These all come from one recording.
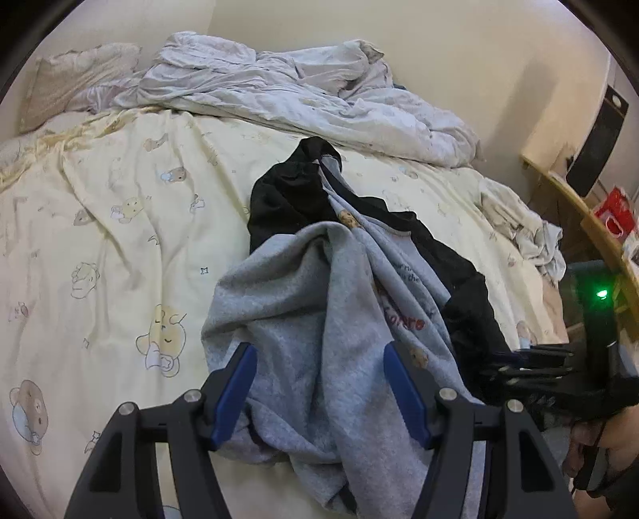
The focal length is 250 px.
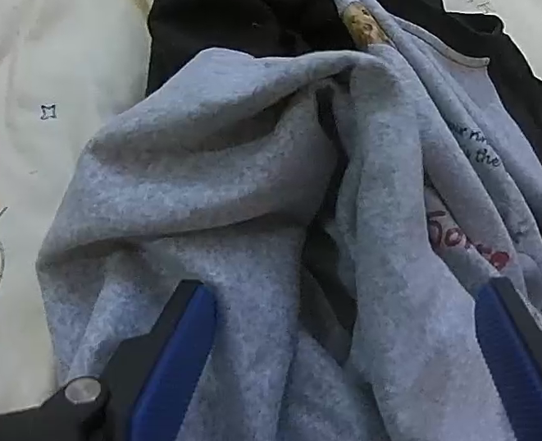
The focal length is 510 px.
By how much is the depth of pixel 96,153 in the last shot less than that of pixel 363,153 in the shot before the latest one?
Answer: 35.7 centimetres
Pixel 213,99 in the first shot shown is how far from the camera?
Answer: 48.7 centimetres
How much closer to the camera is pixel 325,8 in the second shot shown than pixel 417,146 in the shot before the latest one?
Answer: 28.8 centimetres
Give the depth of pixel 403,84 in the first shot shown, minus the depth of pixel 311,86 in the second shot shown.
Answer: 61.6 centimetres
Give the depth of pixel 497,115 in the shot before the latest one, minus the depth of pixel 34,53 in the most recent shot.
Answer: 46.4 centimetres
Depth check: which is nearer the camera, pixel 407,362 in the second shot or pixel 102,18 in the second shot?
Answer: pixel 407,362 in the second shot
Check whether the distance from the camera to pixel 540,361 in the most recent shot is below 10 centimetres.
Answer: yep
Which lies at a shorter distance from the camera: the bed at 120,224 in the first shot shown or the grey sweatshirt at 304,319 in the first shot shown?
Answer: the grey sweatshirt
